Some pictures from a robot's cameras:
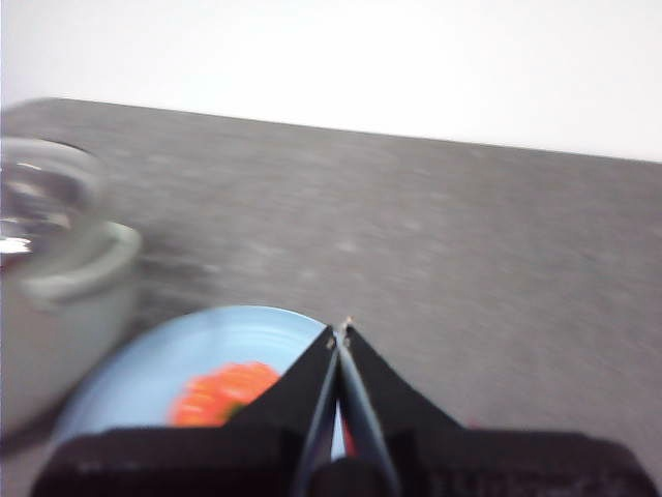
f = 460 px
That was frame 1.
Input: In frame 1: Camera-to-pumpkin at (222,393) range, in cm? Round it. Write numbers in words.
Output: twenty-eight centimetres
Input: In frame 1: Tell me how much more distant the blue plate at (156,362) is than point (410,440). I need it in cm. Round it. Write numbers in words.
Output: thirty centimetres
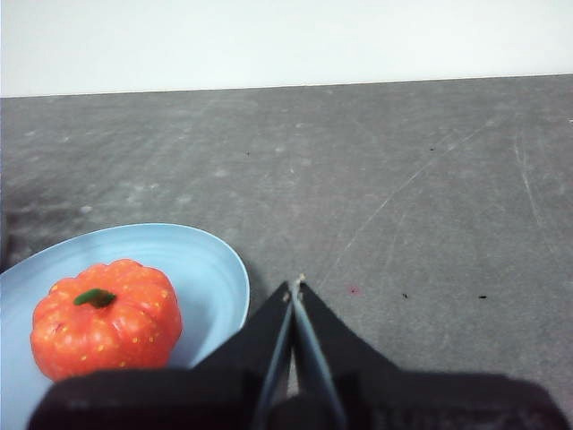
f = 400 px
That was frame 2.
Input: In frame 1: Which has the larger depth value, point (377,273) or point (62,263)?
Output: point (377,273)
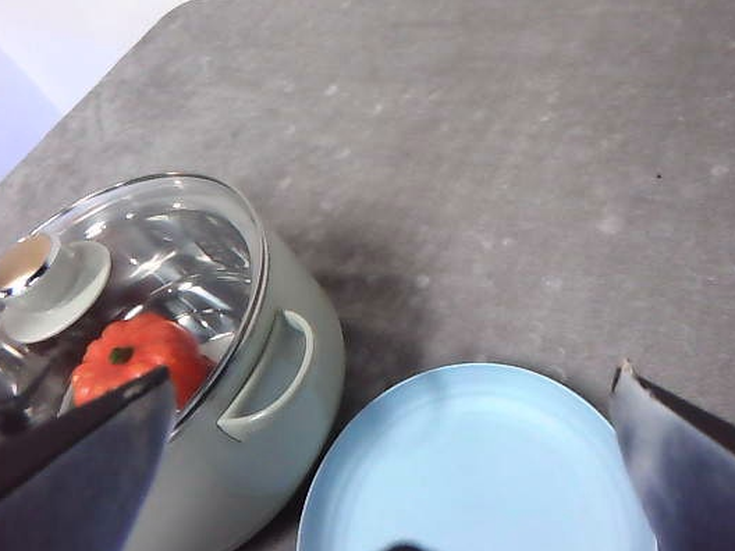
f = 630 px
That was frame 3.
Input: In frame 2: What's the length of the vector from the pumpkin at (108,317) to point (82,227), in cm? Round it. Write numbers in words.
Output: twenty-two centimetres
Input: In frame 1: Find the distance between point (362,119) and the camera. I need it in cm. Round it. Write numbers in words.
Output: seventy-nine centimetres
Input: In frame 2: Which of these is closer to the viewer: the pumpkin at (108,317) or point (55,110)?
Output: the pumpkin at (108,317)
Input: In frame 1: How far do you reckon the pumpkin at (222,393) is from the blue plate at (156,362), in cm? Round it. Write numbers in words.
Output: eleven centimetres
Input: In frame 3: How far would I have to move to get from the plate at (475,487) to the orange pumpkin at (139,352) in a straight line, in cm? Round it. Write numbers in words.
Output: twenty-three centimetres
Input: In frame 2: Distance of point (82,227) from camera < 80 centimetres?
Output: yes
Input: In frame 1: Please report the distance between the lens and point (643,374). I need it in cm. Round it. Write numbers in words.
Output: thirty-six centimetres
